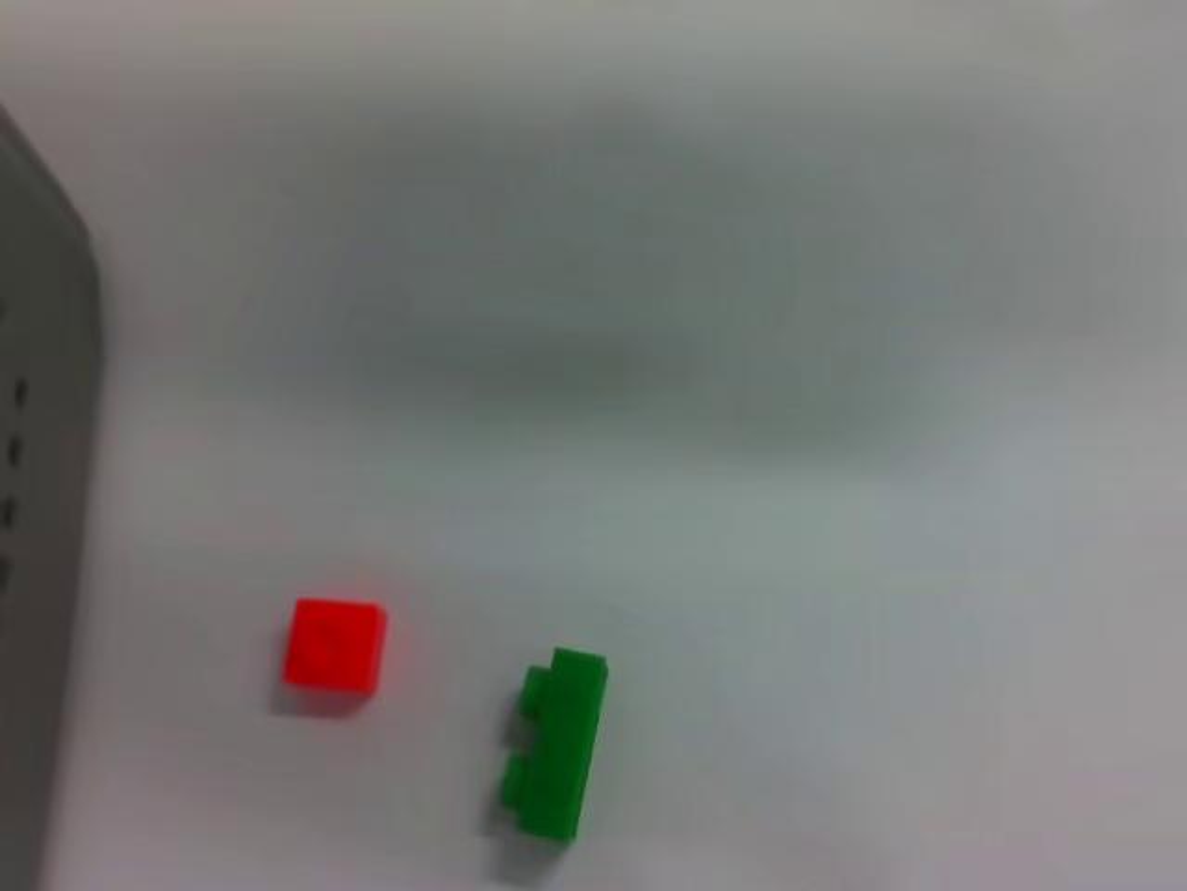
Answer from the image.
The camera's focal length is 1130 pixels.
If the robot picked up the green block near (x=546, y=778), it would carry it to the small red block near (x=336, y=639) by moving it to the left in the frame.
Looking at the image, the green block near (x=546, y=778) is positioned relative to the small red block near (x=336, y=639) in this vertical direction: down.
